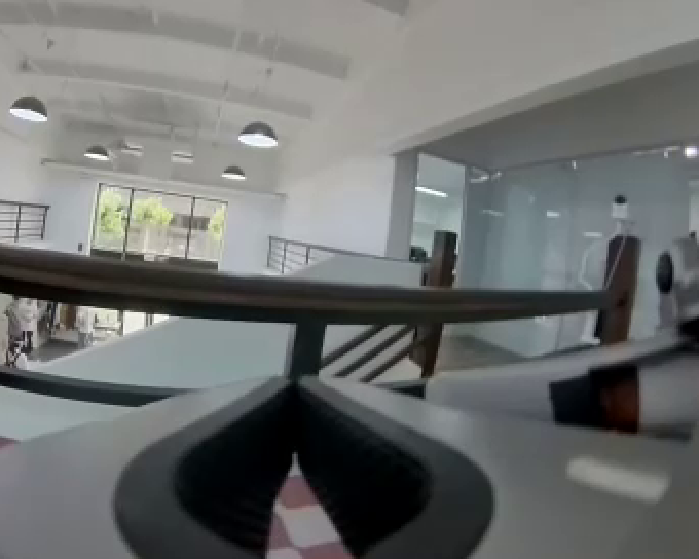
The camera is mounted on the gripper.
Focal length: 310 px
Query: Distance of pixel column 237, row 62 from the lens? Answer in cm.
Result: Around 330.3 centimetres.
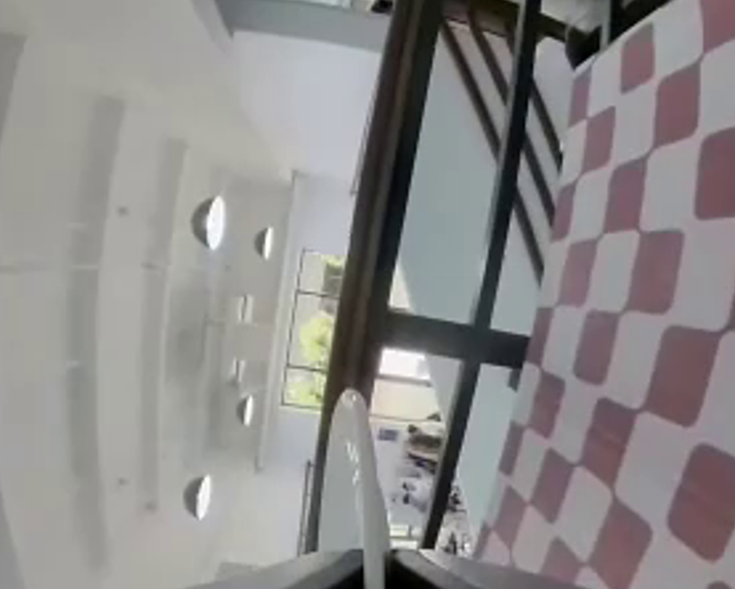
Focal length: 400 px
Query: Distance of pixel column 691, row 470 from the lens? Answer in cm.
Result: Around 24.8 centimetres.
